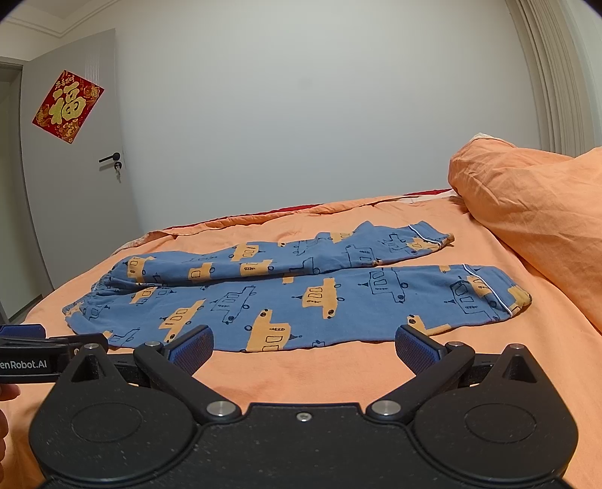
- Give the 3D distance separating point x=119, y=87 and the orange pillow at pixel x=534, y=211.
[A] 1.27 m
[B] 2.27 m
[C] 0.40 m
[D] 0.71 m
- B
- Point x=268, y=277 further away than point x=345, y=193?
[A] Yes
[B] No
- B
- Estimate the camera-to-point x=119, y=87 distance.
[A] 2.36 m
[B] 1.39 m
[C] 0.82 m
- B
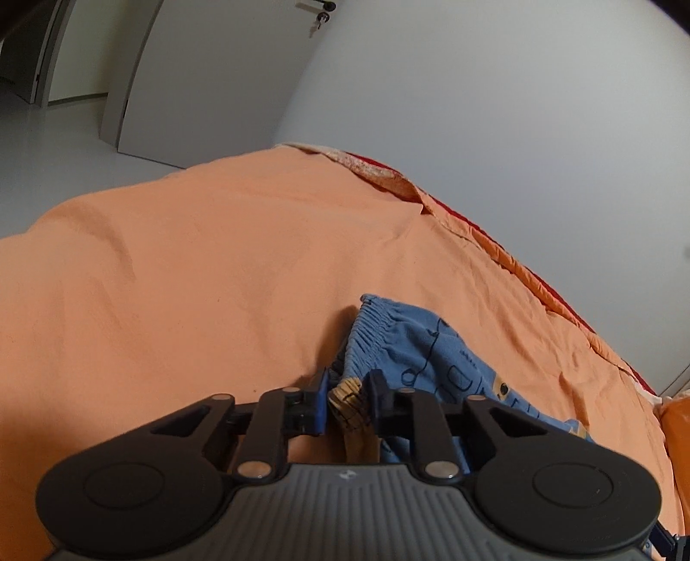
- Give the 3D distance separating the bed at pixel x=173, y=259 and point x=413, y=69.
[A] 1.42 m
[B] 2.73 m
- A
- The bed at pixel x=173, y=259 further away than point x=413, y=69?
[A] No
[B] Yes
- A
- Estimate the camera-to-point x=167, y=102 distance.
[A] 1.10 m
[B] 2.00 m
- A
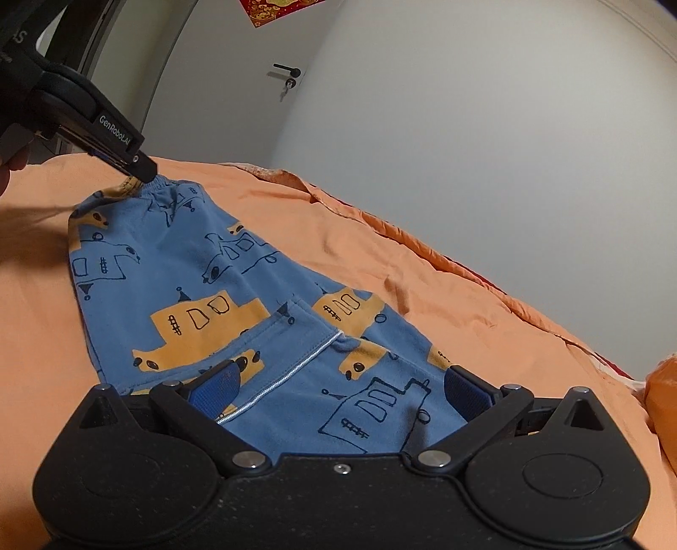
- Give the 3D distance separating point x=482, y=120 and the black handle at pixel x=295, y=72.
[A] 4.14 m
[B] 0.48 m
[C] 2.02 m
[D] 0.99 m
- D
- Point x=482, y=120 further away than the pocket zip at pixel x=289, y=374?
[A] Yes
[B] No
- A
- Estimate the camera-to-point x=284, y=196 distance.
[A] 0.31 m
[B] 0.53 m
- B
